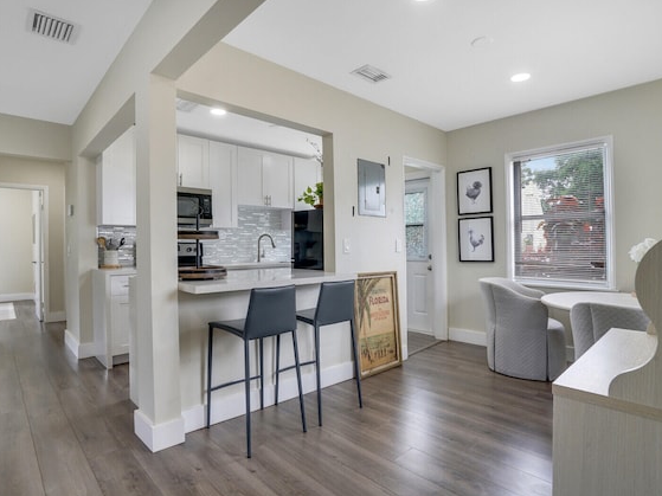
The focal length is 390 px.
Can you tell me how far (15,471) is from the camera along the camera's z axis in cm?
205

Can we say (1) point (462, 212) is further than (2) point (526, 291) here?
Yes

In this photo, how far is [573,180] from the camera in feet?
12.6

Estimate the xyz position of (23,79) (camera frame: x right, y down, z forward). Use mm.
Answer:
(-2528, -1381, 3195)

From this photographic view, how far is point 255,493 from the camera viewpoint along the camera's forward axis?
1.84m

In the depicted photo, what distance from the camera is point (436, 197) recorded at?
472cm

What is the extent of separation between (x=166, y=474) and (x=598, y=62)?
13.2 ft

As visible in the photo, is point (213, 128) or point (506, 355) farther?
point (213, 128)

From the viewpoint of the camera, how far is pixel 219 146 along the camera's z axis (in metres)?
4.74

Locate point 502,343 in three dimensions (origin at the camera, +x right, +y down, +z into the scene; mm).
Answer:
(1546, 863, 3477)

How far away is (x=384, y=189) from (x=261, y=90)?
1553 millimetres

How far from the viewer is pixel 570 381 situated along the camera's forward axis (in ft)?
3.10

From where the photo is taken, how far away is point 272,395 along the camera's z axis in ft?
9.45

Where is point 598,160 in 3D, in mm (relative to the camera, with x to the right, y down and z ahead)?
(2545, -834, 3672)

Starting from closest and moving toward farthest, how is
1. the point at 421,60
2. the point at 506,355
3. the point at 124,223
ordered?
1. the point at 421,60
2. the point at 506,355
3. the point at 124,223

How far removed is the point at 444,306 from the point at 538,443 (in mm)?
2510

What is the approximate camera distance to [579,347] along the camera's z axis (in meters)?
2.62

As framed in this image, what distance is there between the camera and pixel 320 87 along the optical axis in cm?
324

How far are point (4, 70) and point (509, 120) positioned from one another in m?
4.65

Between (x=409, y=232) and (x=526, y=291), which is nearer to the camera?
(x=526, y=291)

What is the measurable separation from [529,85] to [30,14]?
370 cm

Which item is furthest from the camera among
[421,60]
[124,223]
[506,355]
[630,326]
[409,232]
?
[409,232]

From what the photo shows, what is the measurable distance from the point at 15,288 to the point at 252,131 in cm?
721
